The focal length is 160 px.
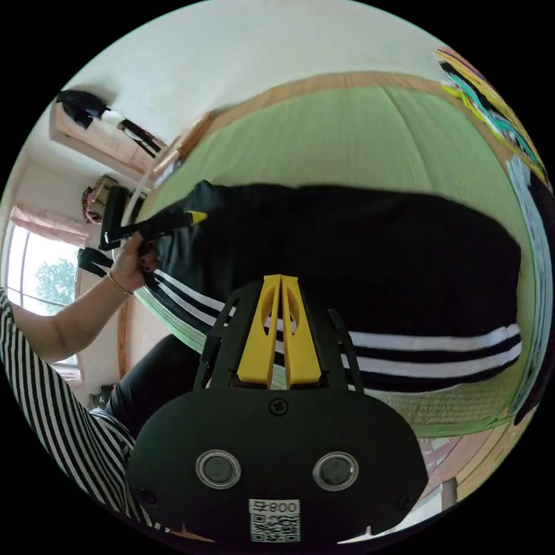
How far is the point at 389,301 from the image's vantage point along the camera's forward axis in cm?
13.7

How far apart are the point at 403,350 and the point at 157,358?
411 mm

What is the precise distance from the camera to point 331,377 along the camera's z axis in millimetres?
59

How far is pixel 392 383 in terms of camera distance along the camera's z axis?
11.8 cm

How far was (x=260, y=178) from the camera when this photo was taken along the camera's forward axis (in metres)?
0.27

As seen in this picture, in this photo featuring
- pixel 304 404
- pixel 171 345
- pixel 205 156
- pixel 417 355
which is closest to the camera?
pixel 304 404

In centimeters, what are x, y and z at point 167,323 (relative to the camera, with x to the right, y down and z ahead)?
(-23.8, 8.6, 28.8)

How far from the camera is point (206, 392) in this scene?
4.6cm

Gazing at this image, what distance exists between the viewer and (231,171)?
323 millimetres

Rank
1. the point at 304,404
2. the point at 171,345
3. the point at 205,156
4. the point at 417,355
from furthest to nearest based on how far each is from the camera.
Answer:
the point at 205,156
the point at 171,345
the point at 417,355
the point at 304,404

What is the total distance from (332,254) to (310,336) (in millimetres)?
117

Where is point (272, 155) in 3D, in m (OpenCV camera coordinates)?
(-0.017, -0.256, 0.271)

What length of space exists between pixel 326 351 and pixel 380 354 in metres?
0.10

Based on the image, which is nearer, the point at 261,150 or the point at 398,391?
the point at 398,391

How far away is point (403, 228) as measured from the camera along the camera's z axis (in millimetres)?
143

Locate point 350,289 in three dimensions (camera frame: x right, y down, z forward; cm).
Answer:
(7.1, 0.8, 15.6)

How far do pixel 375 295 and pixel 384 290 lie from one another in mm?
10

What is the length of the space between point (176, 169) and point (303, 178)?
2.446ft

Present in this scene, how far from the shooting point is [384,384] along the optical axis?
121 mm

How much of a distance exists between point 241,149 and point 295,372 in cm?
48.1

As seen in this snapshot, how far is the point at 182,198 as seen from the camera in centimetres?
41.8

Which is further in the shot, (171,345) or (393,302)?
(171,345)
